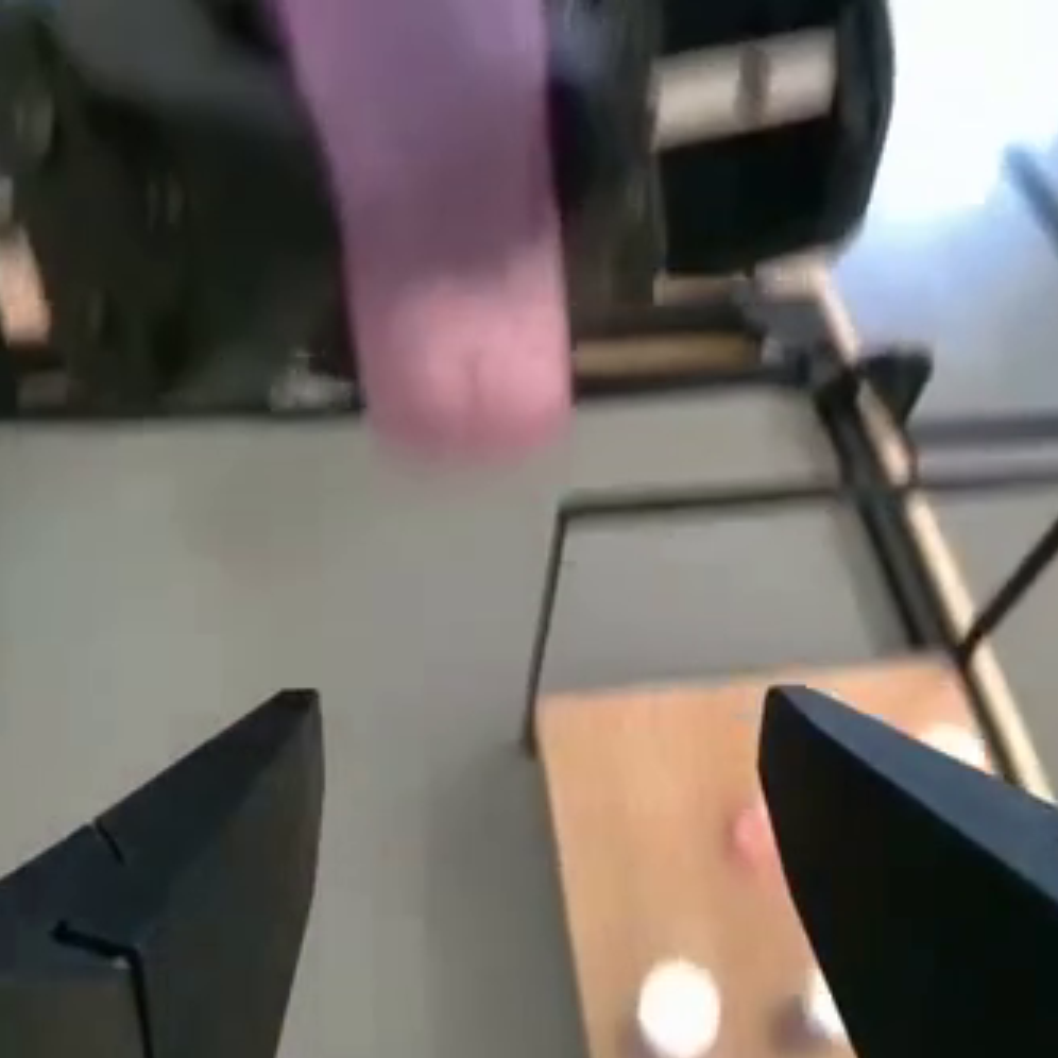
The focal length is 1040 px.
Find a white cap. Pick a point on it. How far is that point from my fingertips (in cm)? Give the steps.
Where the fingertips would meet: pixel (567, 749), depth ≈ 10.9 cm
White cap: pixel (677, 999), depth ≈ 33.6 cm
Forward = object depth - fingertip depth = 33.6 - 10.9 = 22.7 cm
Right of the fingertips ≈ 5.8 cm
Down from the fingertips ≈ 12.0 cm
Total distance = √(forward² + right² + down²) = √(22.7² + 5.8² + 12.0²) = 26.3 cm
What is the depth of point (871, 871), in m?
0.083
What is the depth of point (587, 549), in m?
0.569
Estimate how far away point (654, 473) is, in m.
0.599
